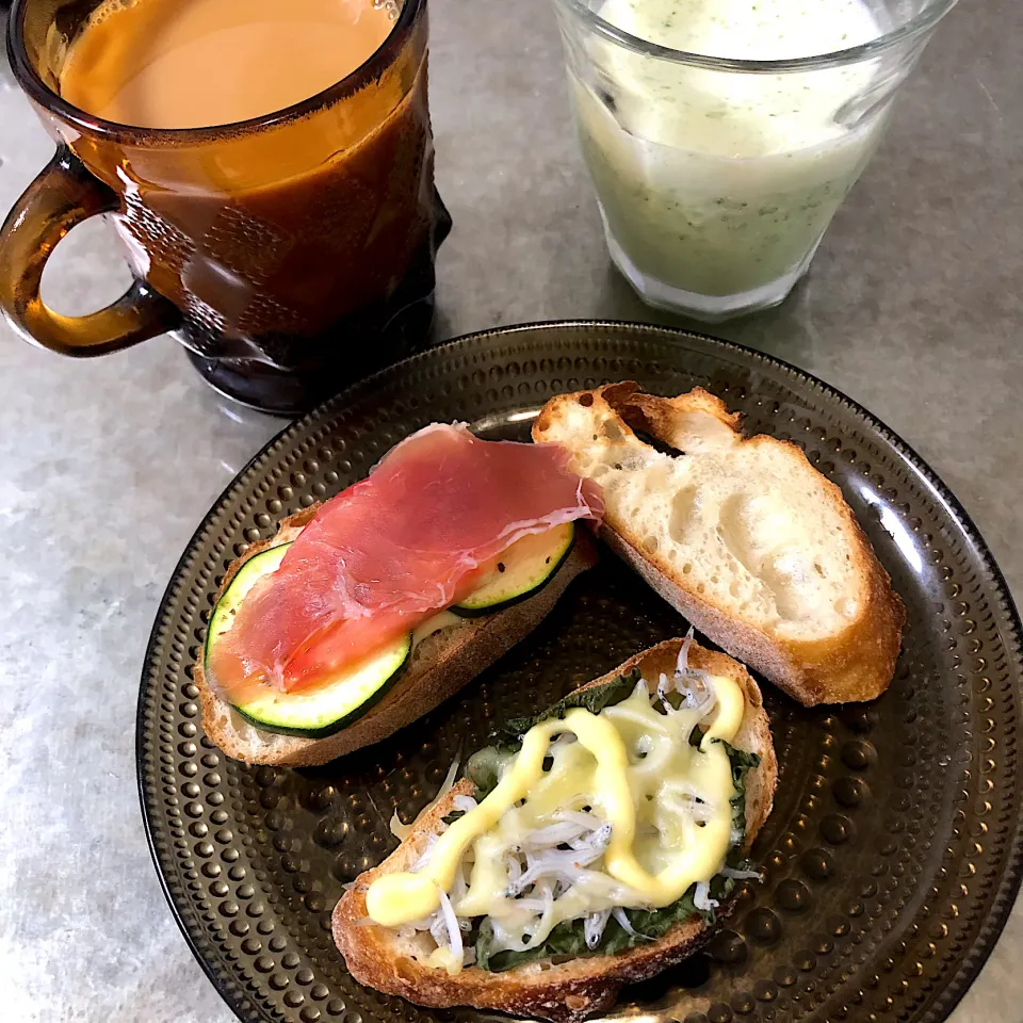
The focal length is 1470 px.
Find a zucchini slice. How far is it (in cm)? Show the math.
Location: (322, 697)
Edges: (222, 597), (362, 714)
Span in the image = sqrt((362 - 222)**2 + (714 - 597)**2) = 182 px
Actual span ~ 4.2 cm
Distance from the camera = focal length * actual span / span in the image = 1470 * 4.2 / 182 = 33.9 cm
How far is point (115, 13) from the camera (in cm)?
34.8
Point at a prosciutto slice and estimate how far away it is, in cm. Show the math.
Location: (395, 553)
Edges: (210, 675), (558, 448)
Span in the image = sqrt((558 - 210)**2 + (675 - 448)**2) = 415 px
Actual span ~ 9.9 cm
Distance from the camera = focal length * actual span / span in the image = 1470 * 9.9 / 415 = 35.1 cm
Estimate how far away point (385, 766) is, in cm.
34.9
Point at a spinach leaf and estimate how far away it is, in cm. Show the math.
Location: (636, 919)
Edges: (493, 972), (745, 829)
Span in the image = sqrt((745 - 493)**2 + (972 - 829)**2) = 290 px
Actual span ~ 6.1 cm
Distance from the camera = focal length * actual span / span in the image = 1470 * 6.1 / 290 = 30.9 cm
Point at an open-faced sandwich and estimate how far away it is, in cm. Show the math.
Location: (391, 595)
Edges: (206, 726), (567, 470)
Span in the image = sqrt((567 - 206)**2 + (726 - 470)**2) = 443 px
Actual span ~ 10.5 cm
Distance from the camera = focal length * actual span / span in the image = 1470 * 10.5 / 443 = 34.8 cm
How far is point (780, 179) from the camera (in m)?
0.358
